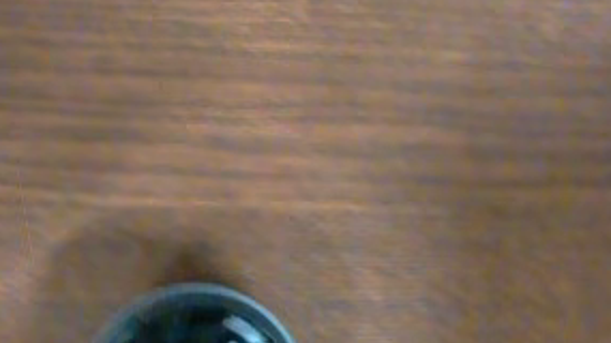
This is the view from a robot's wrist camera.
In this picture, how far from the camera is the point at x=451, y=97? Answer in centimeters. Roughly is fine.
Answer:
20
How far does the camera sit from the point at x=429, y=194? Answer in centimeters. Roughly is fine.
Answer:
19
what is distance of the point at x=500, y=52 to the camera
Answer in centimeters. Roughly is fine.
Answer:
20
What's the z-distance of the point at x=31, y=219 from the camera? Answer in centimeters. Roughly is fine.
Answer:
18
